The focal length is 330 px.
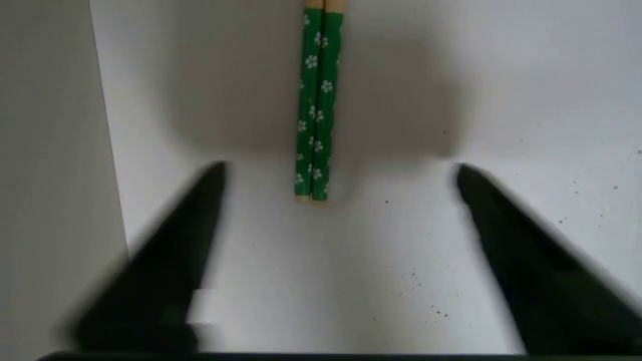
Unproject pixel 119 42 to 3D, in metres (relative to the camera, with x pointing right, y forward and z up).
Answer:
(-0.078, 0.128, 0.054)

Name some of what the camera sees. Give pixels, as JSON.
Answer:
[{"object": "green-ended chopsticks", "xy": [316, 110]}]

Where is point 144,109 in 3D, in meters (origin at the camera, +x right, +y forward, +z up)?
(-0.074, 0.140, 0.030)

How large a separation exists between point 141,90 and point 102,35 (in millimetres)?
23

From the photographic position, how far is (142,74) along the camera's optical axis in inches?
5.27

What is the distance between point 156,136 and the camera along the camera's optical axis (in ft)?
0.474

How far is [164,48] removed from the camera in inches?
5.14

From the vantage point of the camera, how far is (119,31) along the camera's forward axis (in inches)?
5.00

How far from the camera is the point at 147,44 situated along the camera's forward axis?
0.130 m

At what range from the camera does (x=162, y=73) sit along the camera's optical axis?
13.4 cm

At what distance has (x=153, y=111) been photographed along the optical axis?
0.140 m

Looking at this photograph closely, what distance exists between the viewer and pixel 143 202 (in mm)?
156
